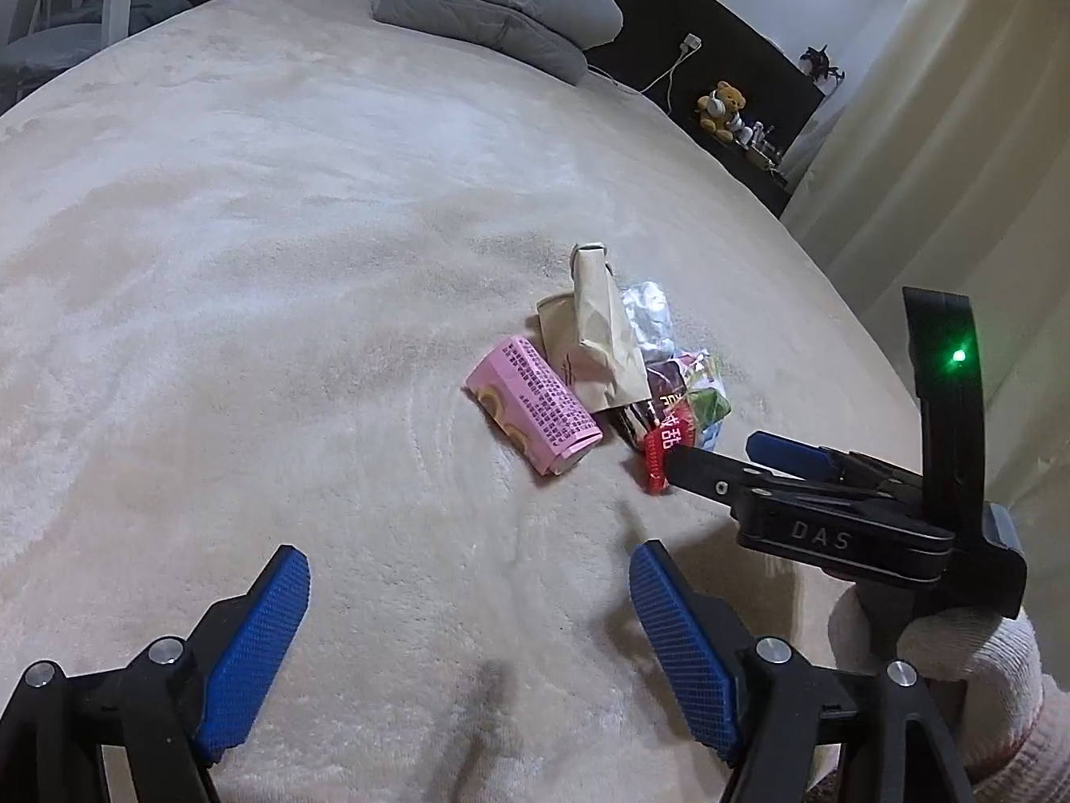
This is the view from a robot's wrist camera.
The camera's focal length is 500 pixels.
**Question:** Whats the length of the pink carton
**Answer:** Maybe 6.5 centimetres.

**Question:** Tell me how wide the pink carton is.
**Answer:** Around 3.6 centimetres across.

